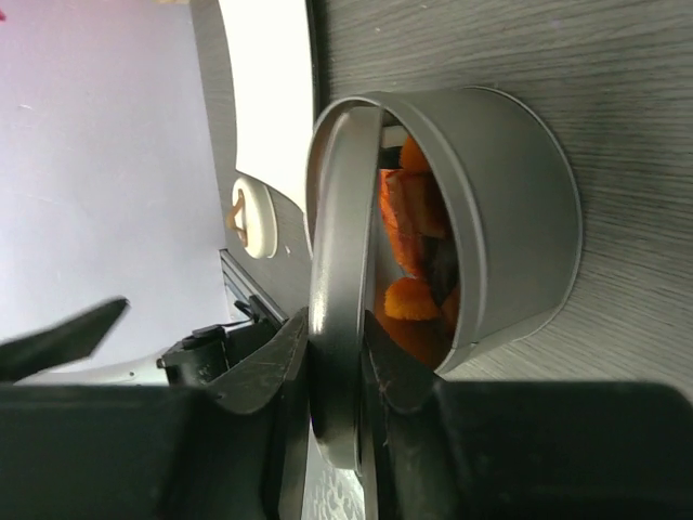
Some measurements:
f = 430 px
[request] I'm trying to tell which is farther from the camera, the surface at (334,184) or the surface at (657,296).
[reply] That's the surface at (657,296).
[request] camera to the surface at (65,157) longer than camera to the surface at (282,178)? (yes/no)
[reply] yes
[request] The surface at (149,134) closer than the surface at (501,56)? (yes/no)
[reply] no
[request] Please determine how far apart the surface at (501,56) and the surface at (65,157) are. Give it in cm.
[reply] Roughly 71.4 centimeters in a straight line.
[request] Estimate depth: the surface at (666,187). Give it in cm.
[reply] Around 14.2 centimeters.
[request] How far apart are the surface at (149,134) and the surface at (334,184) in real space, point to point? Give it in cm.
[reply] ~71.3 centimeters
